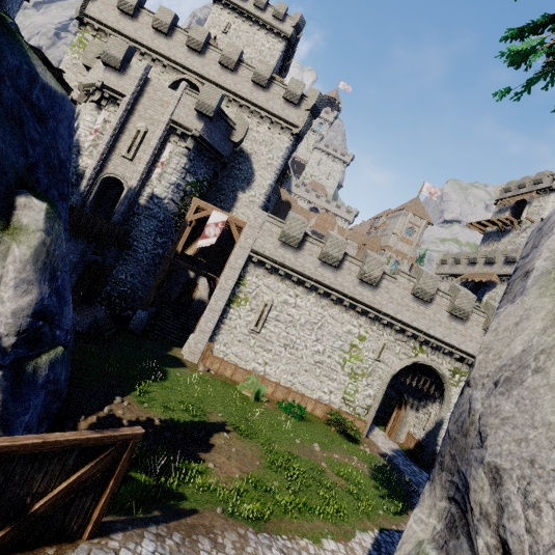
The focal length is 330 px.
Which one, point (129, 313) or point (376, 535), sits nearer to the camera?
point (376, 535)

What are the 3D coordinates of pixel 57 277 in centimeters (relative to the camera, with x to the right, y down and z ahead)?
(-635, -1, 919)

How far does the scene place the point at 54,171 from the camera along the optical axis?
433 inches

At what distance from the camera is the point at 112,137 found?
71.7 feet

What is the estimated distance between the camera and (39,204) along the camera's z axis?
8.78 meters

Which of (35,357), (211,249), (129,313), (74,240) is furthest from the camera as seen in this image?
(211,249)

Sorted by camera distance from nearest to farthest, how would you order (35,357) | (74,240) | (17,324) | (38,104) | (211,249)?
1. (17,324)
2. (35,357)
3. (38,104)
4. (74,240)
5. (211,249)

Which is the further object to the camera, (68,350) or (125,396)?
(125,396)

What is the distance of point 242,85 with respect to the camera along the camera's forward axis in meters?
27.4

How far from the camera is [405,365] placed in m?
24.1

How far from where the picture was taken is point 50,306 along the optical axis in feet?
29.2

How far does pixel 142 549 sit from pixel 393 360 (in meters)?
21.0

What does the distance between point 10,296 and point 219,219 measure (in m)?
15.1

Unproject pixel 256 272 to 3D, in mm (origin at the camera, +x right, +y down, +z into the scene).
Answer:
(-1469, -398, 22297)

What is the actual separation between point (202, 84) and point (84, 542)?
30166 mm

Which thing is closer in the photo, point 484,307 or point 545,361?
point 545,361

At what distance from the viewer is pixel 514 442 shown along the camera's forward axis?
158 centimetres

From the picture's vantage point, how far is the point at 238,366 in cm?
2205

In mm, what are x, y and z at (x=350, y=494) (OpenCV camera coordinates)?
(3014, 9148, 14641)

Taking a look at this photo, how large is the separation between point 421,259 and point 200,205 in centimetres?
6392

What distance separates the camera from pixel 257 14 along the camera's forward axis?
39.3 metres

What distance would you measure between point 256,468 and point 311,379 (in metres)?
10.7

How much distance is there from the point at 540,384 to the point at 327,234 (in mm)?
21521
